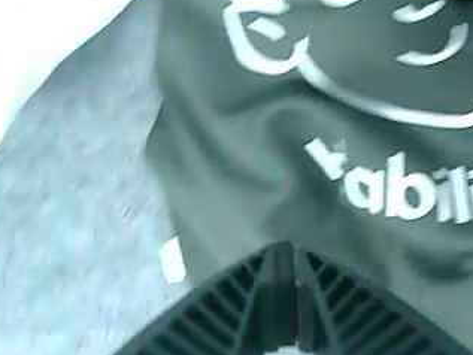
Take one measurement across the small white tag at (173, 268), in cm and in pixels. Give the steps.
Physical span: about 1.4 cm
Opposite edges: (167, 242), (177, 283)
Span in the image = sqrt((177 - 167)^2 + (283 - 242)^2) = 42 px
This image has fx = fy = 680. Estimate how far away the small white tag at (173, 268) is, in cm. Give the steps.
Distance = focal length * physical span / span in the image = 680 * 1.4 / 42 = 22.7 cm
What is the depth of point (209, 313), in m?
0.106
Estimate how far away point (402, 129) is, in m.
0.195
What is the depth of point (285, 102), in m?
0.192
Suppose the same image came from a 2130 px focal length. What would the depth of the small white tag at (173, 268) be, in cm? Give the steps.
Distance = focal length * physical span / span in the image = 2130 * 1.4 / 42 = 71.0 cm
